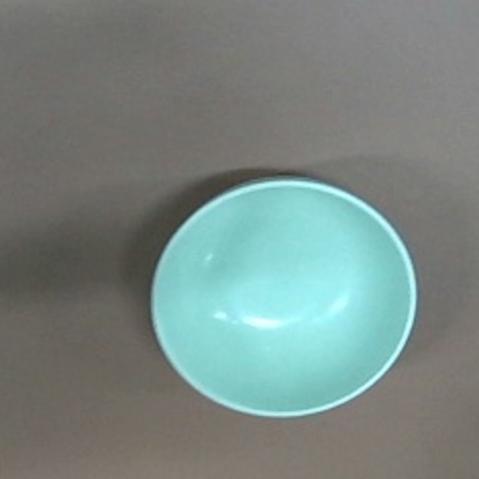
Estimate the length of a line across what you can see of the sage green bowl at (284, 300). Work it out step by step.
Actual span ≈ 14.1 cm
Opposite edges: (151, 297), (416, 297)
Span in pixels = 416 - 151 = 265 px
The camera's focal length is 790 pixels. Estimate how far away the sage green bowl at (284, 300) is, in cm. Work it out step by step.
Depth = focal length * actual span / span in pixels = 790 * 14.1 / 265 = 42.0 cm
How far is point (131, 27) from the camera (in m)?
0.391
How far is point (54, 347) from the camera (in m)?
0.473
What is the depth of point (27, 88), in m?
0.405
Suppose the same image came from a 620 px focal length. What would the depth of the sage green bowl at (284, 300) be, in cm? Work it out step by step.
Depth = focal length * actual span / span in pixels = 620 * 14.1 / 265 = 33.0 cm
